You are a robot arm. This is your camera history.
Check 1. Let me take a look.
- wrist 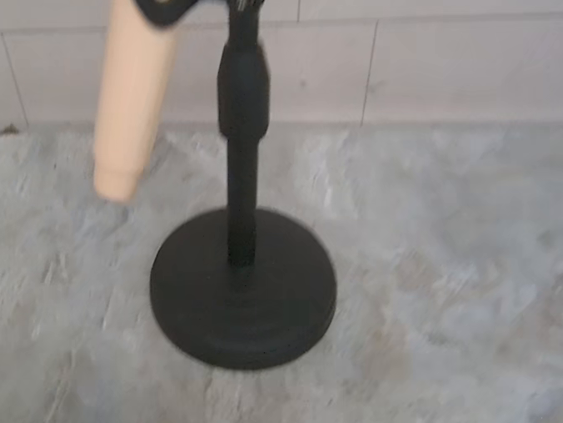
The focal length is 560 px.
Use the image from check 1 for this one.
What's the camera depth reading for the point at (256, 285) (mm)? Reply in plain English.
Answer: Estimated at 334 millimeters.
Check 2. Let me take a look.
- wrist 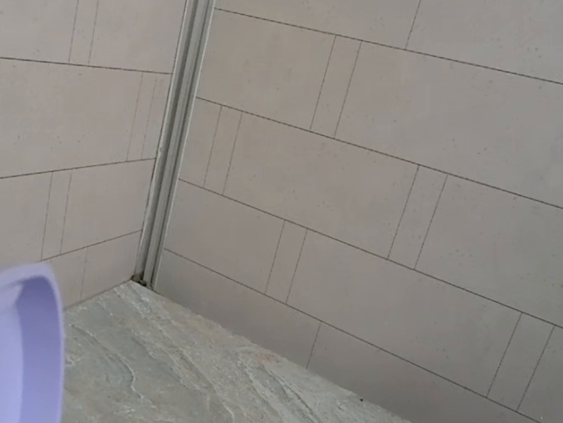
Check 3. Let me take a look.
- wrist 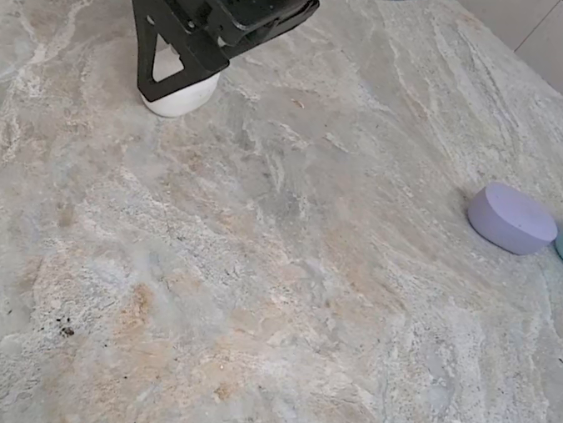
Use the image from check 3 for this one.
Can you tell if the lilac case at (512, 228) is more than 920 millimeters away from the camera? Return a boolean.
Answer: False
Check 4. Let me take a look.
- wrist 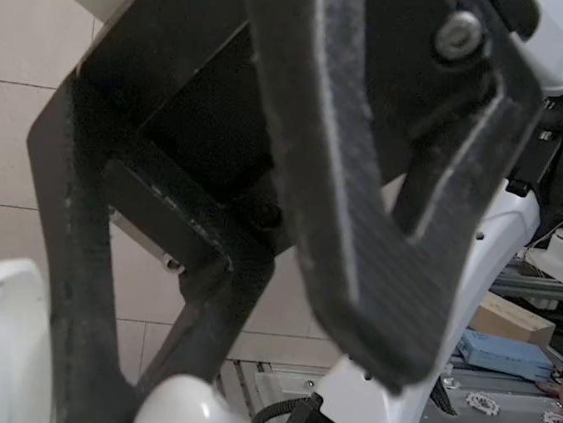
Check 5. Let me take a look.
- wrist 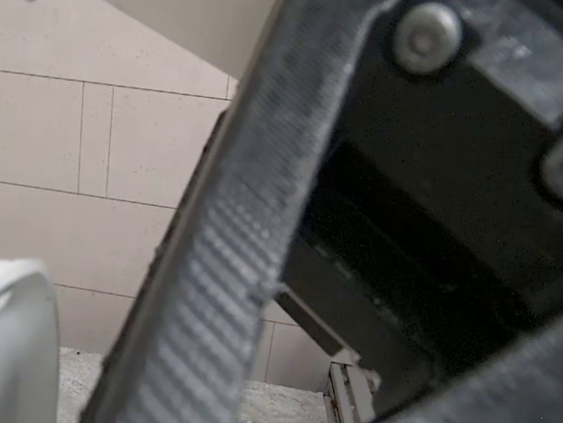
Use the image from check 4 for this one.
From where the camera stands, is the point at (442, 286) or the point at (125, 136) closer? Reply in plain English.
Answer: It's the point at (442, 286).
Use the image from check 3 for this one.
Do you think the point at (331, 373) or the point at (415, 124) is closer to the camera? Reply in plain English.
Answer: It's the point at (331, 373).
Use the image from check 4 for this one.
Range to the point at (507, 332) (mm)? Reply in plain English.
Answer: The camera is 949 millimeters from the point at (507, 332).
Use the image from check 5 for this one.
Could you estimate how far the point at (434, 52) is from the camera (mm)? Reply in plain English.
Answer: I'd say 70 millimeters.
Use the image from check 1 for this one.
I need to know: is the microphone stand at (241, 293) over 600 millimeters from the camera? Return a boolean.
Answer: False
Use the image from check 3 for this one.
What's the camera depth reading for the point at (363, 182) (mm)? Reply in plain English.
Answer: I'd estimate 432 millimeters.
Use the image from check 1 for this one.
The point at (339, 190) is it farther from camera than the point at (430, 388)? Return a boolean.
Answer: True
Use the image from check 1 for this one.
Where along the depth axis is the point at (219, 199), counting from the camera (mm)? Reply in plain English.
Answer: The point at (219, 199) sits about 410 millimeters away.
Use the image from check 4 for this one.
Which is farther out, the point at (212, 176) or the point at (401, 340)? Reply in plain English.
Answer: My answer is the point at (212, 176).
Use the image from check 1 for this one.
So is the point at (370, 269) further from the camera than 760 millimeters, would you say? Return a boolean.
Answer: False
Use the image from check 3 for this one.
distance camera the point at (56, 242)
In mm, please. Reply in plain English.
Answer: Around 286 millimeters.
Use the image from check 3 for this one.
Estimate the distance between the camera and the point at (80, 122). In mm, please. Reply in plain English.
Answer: That's 342 millimeters.
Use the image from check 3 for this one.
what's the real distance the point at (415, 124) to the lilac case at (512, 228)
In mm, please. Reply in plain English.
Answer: I get 117 millimeters.
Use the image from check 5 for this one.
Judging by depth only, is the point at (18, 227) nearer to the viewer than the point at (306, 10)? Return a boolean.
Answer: False
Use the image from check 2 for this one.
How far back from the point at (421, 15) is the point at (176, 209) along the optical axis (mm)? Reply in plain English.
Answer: Close to 171 millimeters.
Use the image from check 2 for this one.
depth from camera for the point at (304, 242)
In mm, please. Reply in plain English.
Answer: Approximately 886 millimeters.
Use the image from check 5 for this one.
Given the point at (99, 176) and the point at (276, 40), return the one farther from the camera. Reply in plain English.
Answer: I think the point at (99, 176).
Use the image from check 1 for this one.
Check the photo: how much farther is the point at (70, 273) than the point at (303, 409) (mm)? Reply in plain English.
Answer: Roughly 55 millimeters farther from the camera.
